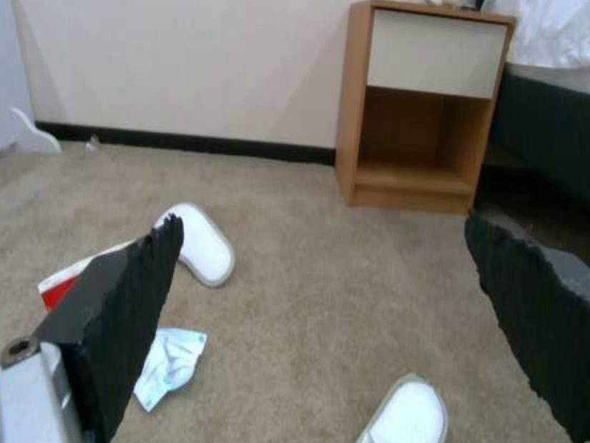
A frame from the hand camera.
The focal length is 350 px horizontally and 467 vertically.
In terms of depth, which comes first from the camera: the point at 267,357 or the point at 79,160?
The point at 267,357, by the look of it.
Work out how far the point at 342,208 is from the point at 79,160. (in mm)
Looks like 874 millimetres.
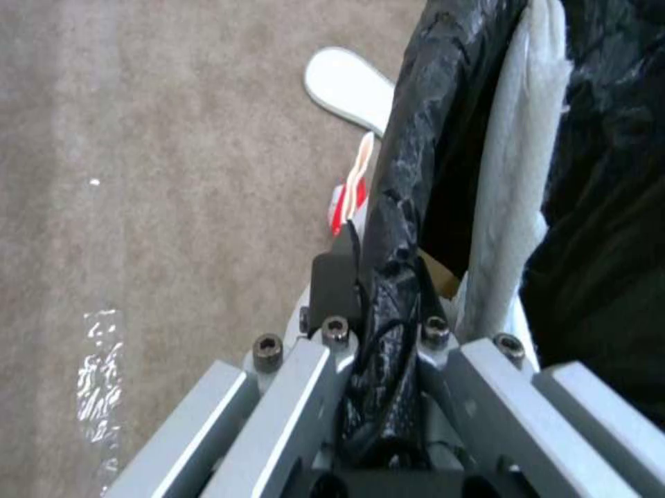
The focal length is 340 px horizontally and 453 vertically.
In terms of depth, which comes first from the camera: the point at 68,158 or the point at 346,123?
The point at 68,158, by the look of it.
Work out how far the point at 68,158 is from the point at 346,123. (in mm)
Looks like 501 millimetres.
